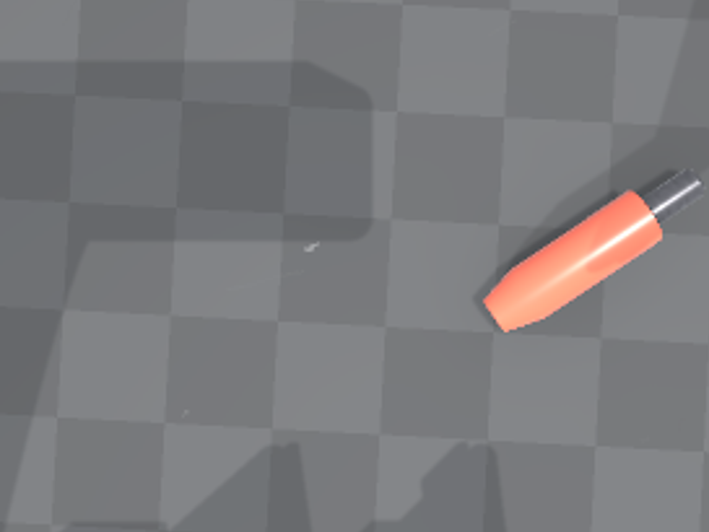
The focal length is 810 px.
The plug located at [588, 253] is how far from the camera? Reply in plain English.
That's 13.1 centimeters.

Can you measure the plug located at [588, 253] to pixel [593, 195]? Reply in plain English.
Just about 1.5 centimeters.

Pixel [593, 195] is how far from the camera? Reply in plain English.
The depth is 14.1 centimeters.

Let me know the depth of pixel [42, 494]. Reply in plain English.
It's roughly 15.3 centimeters from the lens.

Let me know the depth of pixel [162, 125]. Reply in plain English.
Pixel [162, 125] sits about 15.2 centimeters away.

